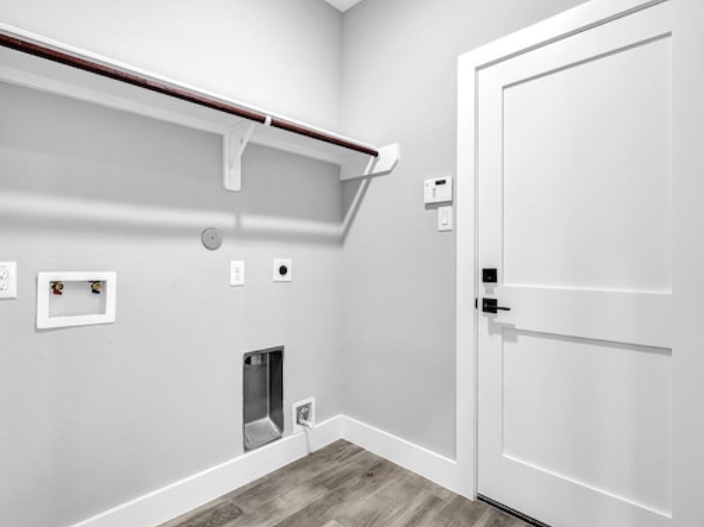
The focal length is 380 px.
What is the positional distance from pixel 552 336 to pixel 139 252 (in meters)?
1.73

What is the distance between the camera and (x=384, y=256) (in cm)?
215

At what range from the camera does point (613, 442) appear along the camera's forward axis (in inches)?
57.0

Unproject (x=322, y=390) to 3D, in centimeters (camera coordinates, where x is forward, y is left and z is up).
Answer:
(224, 18, -76)

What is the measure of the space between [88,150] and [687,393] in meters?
2.27

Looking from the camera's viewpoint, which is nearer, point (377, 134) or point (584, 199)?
point (584, 199)

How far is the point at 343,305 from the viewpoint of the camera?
236 cm

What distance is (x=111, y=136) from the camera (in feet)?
4.63

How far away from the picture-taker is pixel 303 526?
61.2 inches

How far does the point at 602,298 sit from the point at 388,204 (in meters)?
1.10

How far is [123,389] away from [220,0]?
1802 millimetres

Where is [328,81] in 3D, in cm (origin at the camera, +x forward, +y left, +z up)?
(229, 15, 112)

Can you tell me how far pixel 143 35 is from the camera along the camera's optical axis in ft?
4.94

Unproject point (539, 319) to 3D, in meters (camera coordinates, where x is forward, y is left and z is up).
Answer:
(1.60, -0.78, -0.23)

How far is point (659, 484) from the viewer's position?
136 centimetres

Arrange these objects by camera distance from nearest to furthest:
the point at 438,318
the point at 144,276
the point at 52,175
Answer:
the point at 52,175 < the point at 144,276 < the point at 438,318

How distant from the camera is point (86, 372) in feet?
4.47

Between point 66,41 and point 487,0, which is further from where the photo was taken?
point 487,0

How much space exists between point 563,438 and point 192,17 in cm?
241

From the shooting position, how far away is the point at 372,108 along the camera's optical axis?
2.20 meters

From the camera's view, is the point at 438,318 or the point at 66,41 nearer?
the point at 66,41

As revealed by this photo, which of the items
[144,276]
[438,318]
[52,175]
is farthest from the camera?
[438,318]

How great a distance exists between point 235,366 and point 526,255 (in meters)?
1.43
